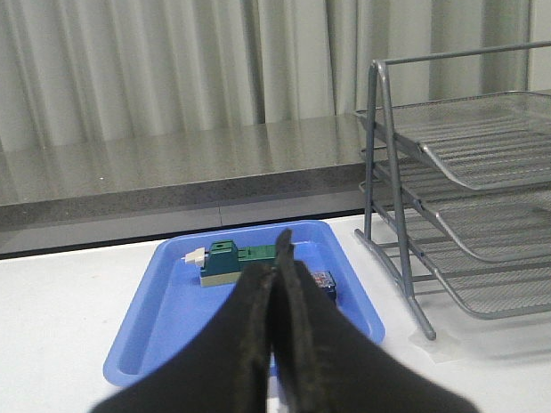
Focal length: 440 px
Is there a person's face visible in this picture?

No, there is no face in view.

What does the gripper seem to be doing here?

Reaching toward small objects

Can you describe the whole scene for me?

A blurry dark gripper reaches over a pale surface toward a blue tray holding a few small items, including a dark green piece with a light-colored end. A grey metal rack with tiered shelves stands on the right. Behind them are a long greyish ledge and a pale, vertically pleated backdrop that looks like a curtain.

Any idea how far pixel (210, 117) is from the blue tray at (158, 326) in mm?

784

